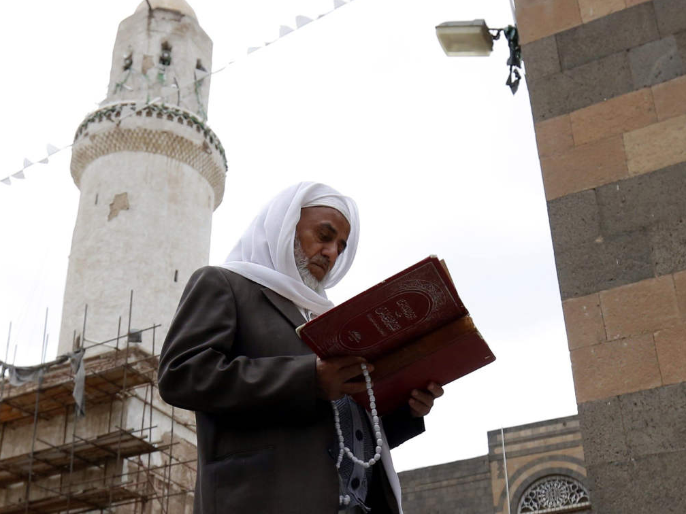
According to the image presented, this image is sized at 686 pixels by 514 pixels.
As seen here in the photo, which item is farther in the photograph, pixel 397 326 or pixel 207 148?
pixel 207 148

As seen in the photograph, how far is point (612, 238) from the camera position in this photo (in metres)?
4.29

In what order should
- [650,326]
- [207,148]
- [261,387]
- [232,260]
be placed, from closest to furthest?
[261,387], [232,260], [650,326], [207,148]

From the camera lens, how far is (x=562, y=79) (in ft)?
15.7

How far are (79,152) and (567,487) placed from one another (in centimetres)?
1412

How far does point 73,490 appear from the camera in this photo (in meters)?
17.9

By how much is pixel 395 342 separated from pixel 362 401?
1.00ft

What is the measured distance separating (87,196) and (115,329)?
4.37m

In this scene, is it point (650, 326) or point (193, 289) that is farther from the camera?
point (650, 326)

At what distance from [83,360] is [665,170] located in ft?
51.8

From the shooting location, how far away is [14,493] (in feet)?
60.9

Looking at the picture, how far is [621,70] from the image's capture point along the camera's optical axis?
4.68 meters

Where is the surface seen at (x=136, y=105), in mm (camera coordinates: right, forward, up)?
(-5024, 23075, 3697)

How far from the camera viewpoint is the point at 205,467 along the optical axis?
8.59 ft

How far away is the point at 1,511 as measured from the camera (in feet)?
57.3

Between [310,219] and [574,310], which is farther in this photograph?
[574,310]

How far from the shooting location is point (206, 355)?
265cm

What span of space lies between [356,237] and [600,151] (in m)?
1.75

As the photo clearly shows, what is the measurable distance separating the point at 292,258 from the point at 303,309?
6.9 inches

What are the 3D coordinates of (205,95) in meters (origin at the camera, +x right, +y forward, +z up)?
(-3.61, 24.89, 4.23)

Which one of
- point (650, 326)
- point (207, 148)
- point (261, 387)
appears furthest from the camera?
point (207, 148)

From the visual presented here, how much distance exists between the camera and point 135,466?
1802cm

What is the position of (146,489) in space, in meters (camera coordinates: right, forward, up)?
(-3.61, 17.38, -4.27)
